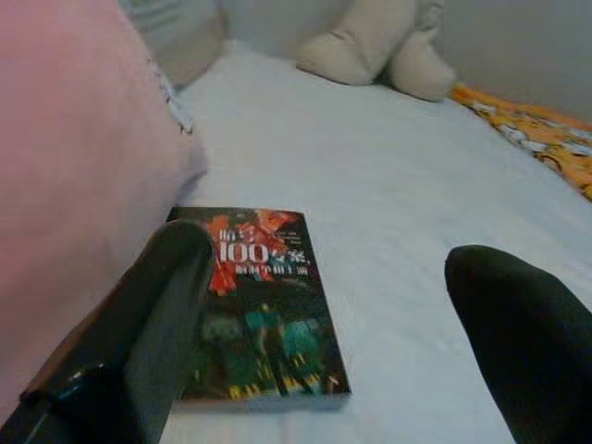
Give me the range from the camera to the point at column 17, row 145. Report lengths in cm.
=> 15.3
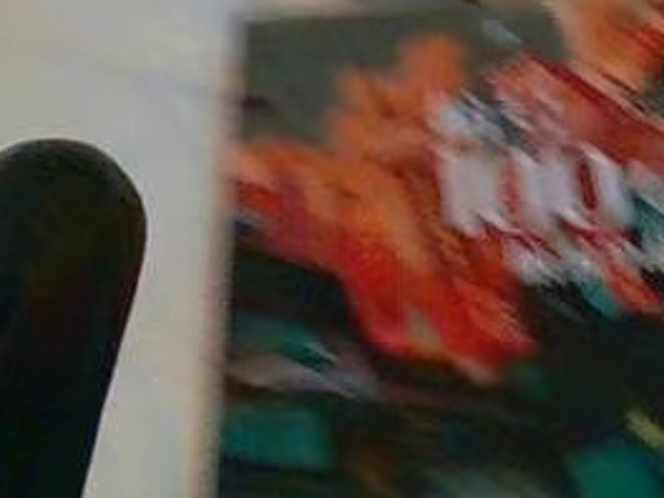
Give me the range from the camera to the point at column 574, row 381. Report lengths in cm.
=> 21.9
